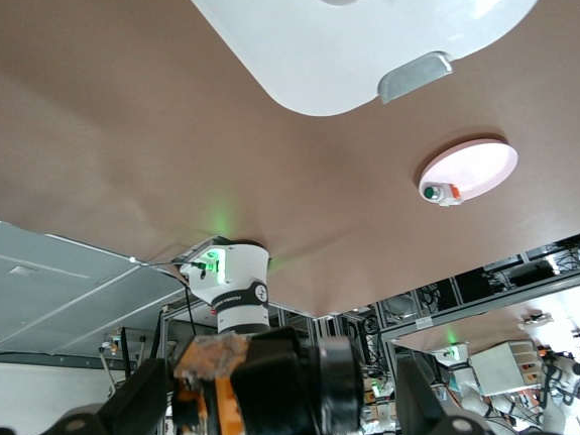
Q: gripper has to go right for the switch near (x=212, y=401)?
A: Nope
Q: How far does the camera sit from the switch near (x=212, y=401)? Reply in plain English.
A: Approximately 5.4 inches.
